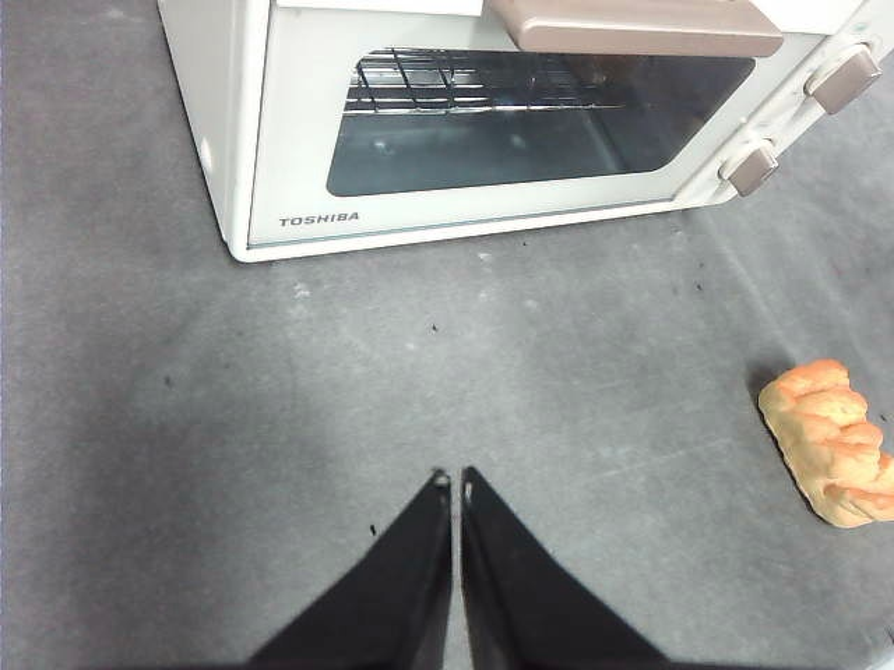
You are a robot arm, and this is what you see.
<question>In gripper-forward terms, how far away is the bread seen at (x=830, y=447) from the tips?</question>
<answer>about 8.7 inches</answer>
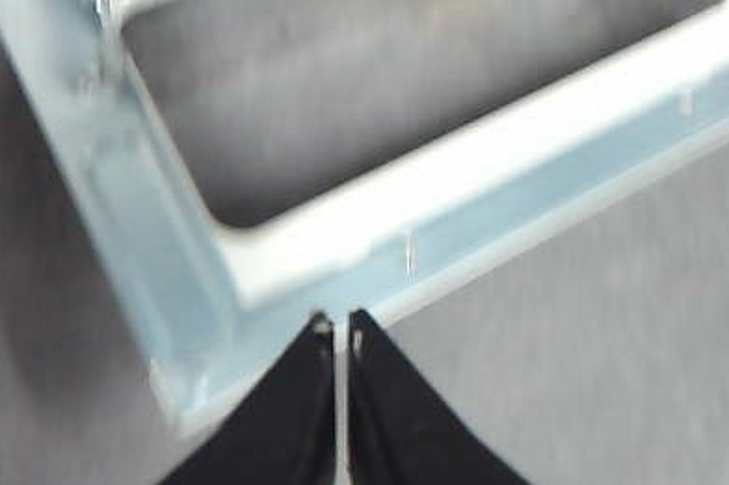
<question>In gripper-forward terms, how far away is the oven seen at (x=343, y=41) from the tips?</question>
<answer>about 8.6 inches</answer>
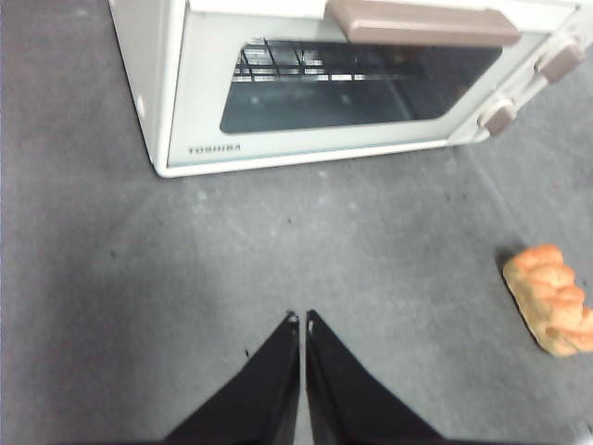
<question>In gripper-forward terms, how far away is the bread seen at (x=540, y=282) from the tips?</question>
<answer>about 9.4 inches</answer>
